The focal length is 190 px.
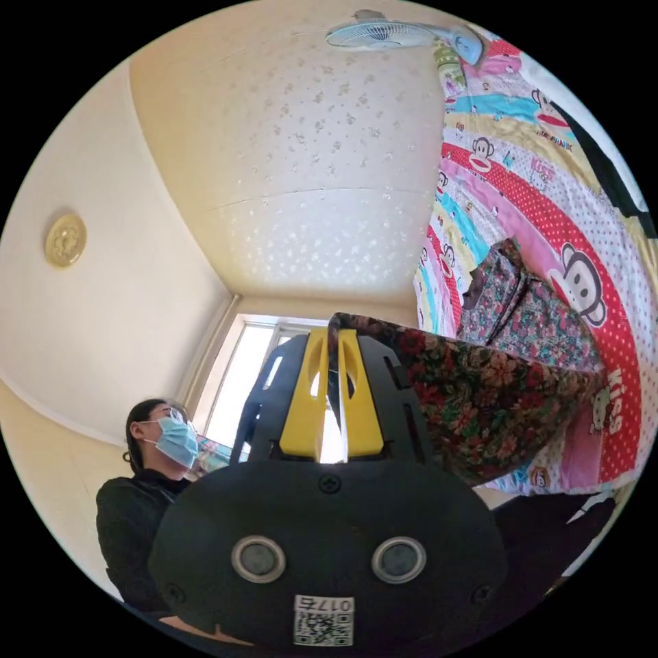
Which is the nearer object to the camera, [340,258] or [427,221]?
[427,221]

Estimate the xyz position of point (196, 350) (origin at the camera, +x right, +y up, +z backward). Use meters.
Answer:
(-1.658, -0.175, -2.048)

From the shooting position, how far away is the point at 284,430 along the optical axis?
0.064 meters

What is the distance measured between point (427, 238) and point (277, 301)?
1.804m

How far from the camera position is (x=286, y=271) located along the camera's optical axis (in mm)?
1957

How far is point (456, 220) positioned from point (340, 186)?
807 millimetres

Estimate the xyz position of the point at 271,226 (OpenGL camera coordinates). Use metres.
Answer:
(-0.512, 0.967, -1.489)

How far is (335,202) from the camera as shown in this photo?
4.007ft

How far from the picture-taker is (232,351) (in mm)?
2296

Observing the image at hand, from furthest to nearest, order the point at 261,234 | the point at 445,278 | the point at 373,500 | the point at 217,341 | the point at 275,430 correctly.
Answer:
the point at 217,341 → the point at 261,234 → the point at 445,278 → the point at 275,430 → the point at 373,500

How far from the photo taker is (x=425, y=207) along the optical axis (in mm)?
1081

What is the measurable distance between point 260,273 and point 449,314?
1925 mm

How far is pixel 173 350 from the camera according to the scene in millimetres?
1716

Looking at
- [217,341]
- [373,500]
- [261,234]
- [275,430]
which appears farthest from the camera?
[217,341]

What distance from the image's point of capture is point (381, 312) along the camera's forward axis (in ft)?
6.667

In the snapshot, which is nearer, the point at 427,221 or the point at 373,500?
the point at 373,500

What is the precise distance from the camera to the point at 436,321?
109.9cm

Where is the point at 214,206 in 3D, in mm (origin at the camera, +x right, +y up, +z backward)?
(-1052, 1185, -1331)

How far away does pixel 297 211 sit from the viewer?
4.377 ft

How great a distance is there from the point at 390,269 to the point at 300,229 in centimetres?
87.3

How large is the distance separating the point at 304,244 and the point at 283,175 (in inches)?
24.92

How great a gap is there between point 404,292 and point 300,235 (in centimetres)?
115.2

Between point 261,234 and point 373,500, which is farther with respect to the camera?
point 261,234
